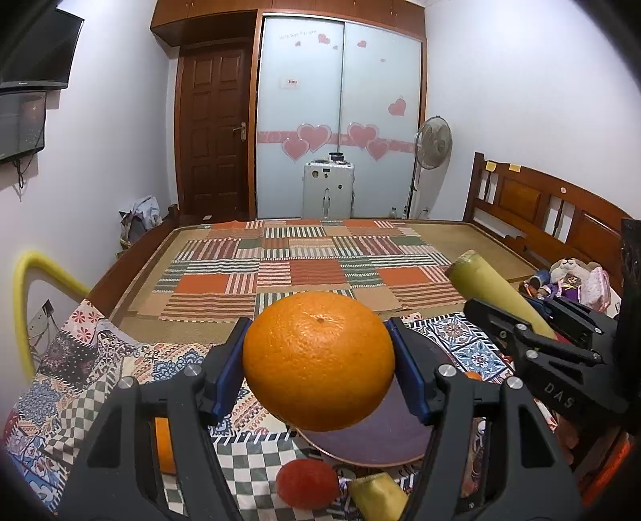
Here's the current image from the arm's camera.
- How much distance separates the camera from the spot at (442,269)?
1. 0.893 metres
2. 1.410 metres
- 1
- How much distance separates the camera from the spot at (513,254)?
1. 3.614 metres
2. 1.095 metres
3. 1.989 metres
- 2
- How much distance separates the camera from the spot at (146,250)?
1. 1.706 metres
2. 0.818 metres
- 2
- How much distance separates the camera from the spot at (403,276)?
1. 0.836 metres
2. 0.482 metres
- 1
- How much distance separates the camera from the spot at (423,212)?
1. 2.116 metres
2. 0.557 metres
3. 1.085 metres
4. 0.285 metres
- 1
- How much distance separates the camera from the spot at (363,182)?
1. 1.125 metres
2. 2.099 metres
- 2
